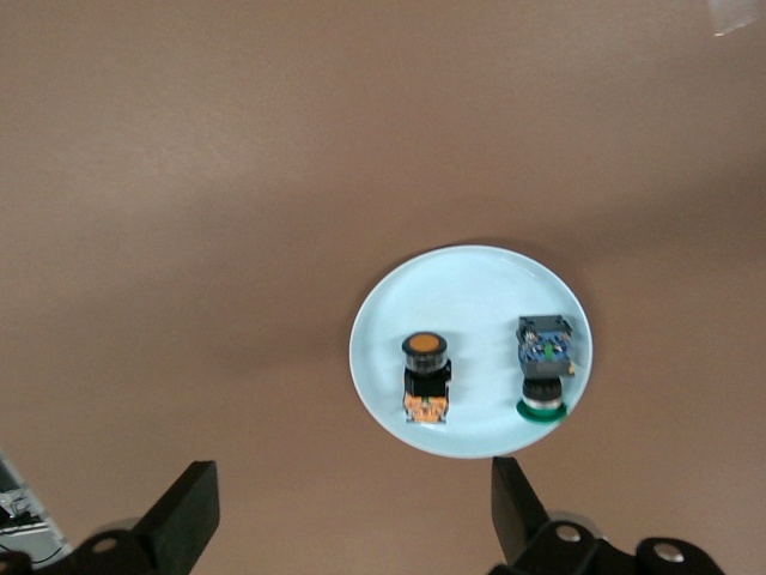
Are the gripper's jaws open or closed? Open, wide apart
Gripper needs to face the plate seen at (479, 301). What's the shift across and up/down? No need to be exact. Right by 80 millimetres, up by 39 millimetres.
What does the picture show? Two push-button switches, one orange and one green, lie on a pale round plate on a brown surface, with black gripper jaws at the bottom edge.
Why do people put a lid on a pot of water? A lid traps heat, so the water boils sooner.
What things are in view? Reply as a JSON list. ["plate", "orange push-button switch", "green push-button switch", "brown surface", "black gripper jaws"]
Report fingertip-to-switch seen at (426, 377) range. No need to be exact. 190 millimetres.
